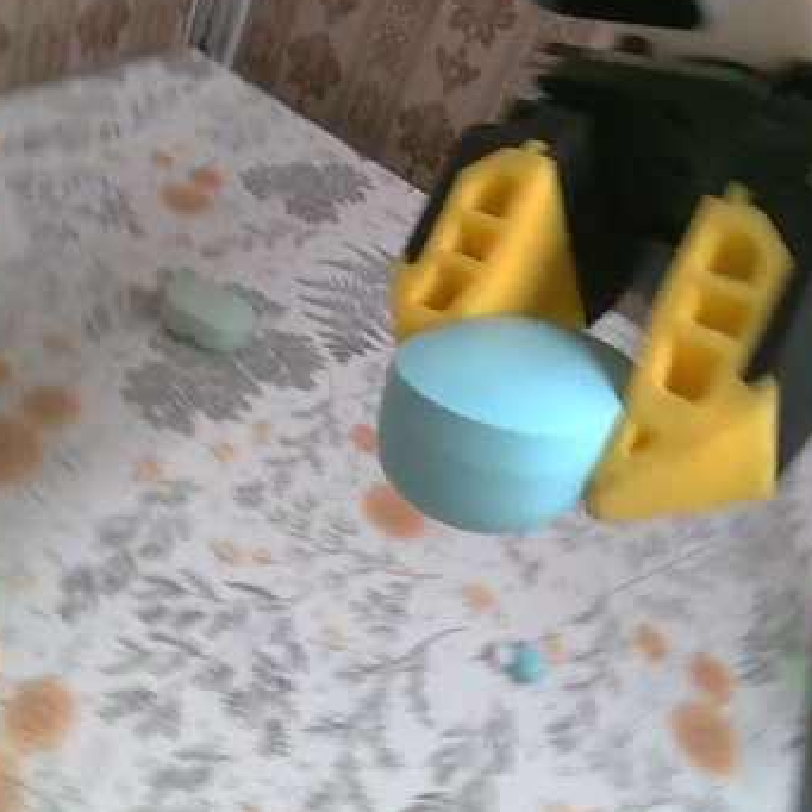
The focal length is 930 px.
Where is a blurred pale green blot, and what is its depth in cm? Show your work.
Position in the image: (205, 315)
Edge pixels: (163, 291), (250, 335)
Size in the image = sqrt((250 - 163)^2 + (335 - 291)^2) = 97 px
Real size ≈ 6.1 cm
Depth = focal length * real size / size in the image = 930 * 6.1 / 97 = 58.5 cm
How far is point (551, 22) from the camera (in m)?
0.81
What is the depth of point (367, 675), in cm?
44.9
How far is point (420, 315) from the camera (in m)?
0.20
